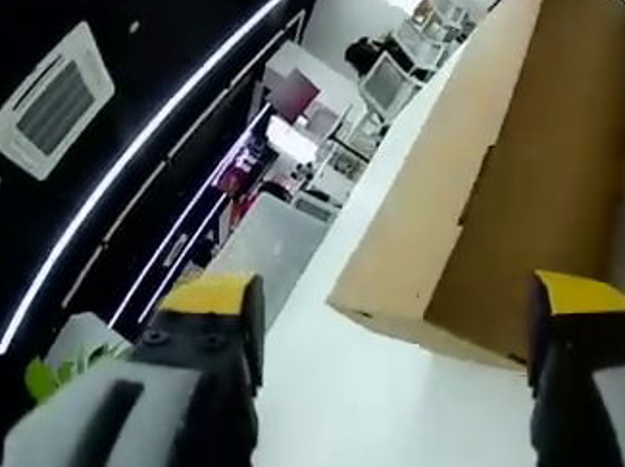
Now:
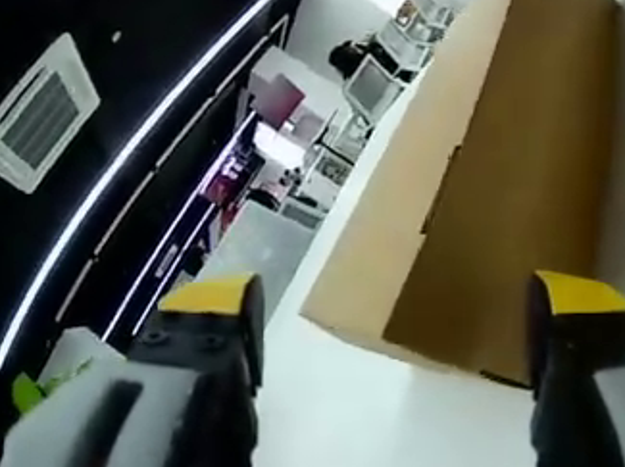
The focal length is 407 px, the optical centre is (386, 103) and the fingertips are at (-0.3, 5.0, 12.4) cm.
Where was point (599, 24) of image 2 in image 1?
[620, 35]
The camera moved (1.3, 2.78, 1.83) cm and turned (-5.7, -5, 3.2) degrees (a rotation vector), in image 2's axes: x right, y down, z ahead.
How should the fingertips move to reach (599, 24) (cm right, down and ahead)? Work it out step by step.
Same point in image 1: (620, 35)
Lens distortion: too large to triangulate
Depth ≈ 26.6 cm
Right of the camera ≈ 15.7 cm
Down from the camera ≈ -5.9 cm
Offset = (right, down, depth) - fingertips = (15.7, -5.9, 26.6) - (-0.3, 5.0, 12.4) = (16.0, -10.9, 14.2) cm
Between the fingers? no
